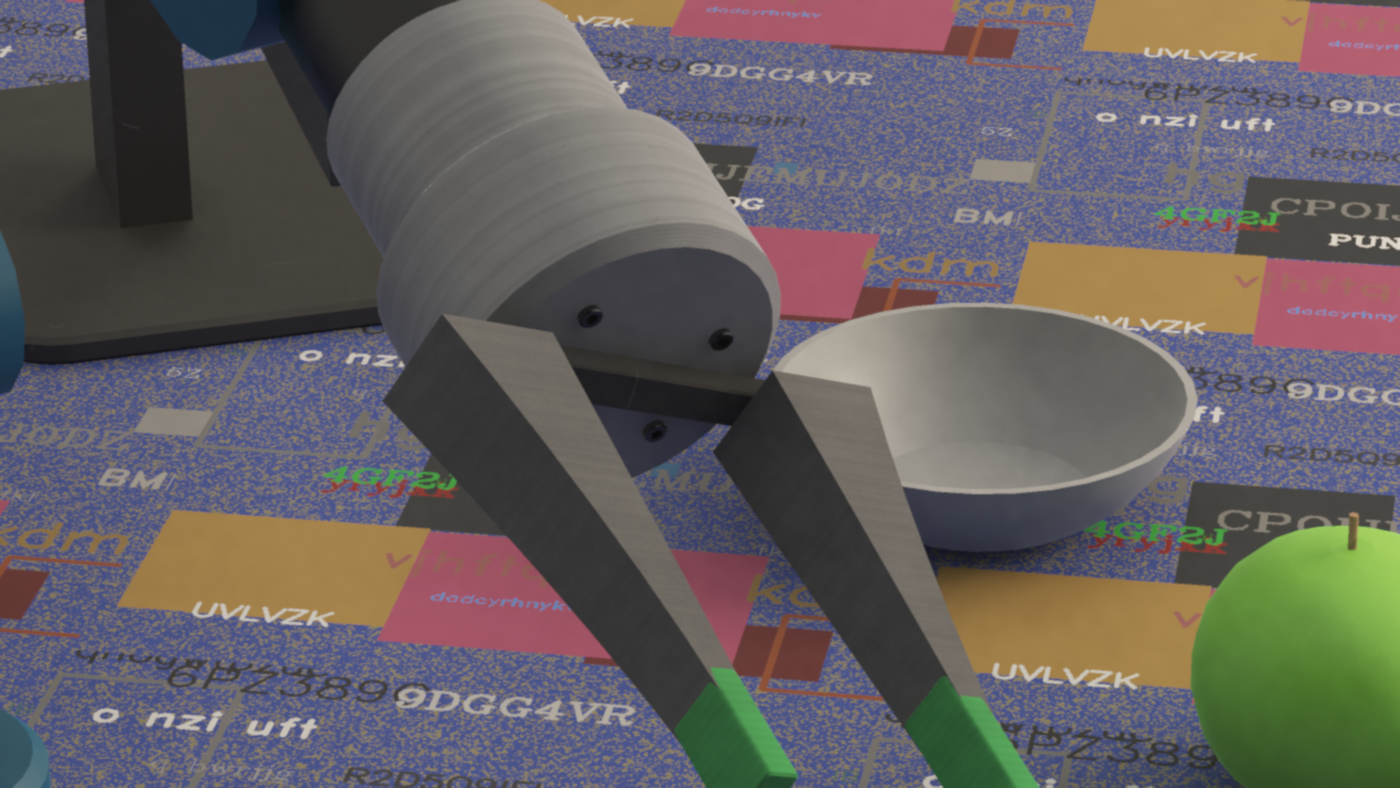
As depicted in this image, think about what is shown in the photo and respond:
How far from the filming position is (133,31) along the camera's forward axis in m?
1.616

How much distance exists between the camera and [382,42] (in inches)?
37.80

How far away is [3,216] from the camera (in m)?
1.655

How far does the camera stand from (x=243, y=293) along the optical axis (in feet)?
5.239

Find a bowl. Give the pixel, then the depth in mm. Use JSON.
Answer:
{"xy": [1009, 415], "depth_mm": 1509}

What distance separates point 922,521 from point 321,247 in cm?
30.1

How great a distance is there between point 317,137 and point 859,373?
0.212 metres

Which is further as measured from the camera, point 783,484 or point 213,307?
point 213,307

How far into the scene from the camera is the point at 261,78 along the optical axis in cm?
176.4

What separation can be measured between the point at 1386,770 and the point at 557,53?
41.1 cm

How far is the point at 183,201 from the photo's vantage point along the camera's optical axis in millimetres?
1647

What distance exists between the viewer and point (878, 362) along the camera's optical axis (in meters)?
1.508

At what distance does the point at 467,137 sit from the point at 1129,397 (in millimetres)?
581

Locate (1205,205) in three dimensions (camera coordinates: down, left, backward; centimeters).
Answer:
(-6.6, -17.6, -167.7)

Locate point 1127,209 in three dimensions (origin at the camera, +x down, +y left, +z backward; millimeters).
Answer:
(-64, -149, -1675)

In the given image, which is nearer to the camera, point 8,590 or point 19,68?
point 8,590

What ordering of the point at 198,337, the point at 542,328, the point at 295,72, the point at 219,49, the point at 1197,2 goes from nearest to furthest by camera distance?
the point at 542,328 → the point at 219,49 → the point at 295,72 → the point at 198,337 → the point at 1197,2

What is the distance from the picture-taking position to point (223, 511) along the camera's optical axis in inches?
58.20
